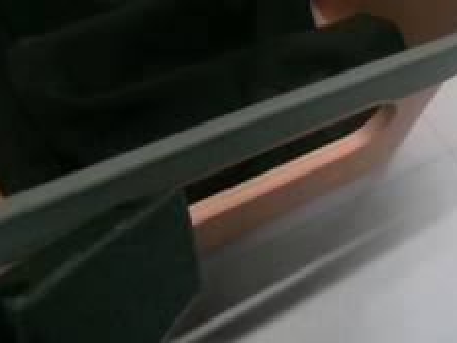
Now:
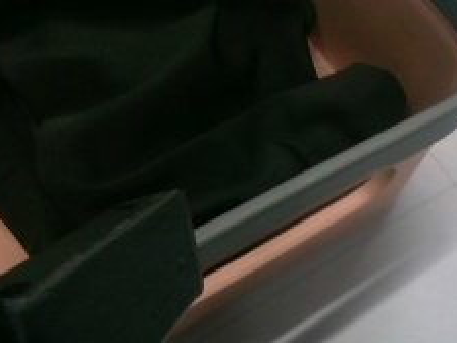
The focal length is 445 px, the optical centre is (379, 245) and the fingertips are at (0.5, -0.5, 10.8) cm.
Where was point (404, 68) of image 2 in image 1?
[407, 20]
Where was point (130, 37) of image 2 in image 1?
out of view
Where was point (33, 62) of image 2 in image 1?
out of view
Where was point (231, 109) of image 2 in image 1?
[225, 48]
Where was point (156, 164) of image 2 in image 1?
[143, 85]
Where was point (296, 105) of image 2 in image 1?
[294, 48]
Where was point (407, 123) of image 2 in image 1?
[410, 52]
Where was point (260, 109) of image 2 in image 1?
[255, 49]
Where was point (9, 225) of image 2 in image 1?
out of view
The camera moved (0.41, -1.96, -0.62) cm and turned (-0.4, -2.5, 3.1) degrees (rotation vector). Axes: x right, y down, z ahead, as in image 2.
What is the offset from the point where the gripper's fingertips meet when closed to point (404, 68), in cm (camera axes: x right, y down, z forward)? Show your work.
Match in image 1: (407, 20)
Lens distortion: small
Without the rotation = (407, 20) rotated by (0.4, 2.5, -3.1) degrees = (414, 14)
Parallax in y = 14 − 68 = -54 px
Pixels from centre = 14 − 245 = -231 px
Depth = (focal length × move down − pixels from centre × move ahead) ÷ parallax = (445 × (-1.96) − (-231) × (-0.62)) ÷ (-54) = (-872.2 − 143.22) ÷ (-54) = -1015.42 ÷ (-54) = 18.8 cm
Right of the camera = (x − centre x) × depth ÷ focal length = (404 − 379) × 18.8 ÷ 445 = 1.1 cm
Down from the camera = (y − centre y) × depth ÷ focal length = (68 − 245) × 18.8 ÷ 445 = -7.5 cm
From the fingertips = (right, down, depth) − fingertips = (1.1, -7.5, 18.8) − (0.5, -0.5, 10.8) = (0.6, -7.0, 8.0) cm
Would closing now pinch that exact spot? no
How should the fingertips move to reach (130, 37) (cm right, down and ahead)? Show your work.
Match in image 1: out of view, so can't triangulate
Estimated depth ≈ 17.0 cm
Right of the camera ≈ -9.6 cm
Down from the camera ≈ -8.1 cm
From the fingertips = (right, down, depth) − fingertips = (-9.6, -8.1, 17.0) − (0.5, -0.5, 10.8) = (-10.1, -7.6, 6.2) cm
Would closing now pinch that exact spot? no
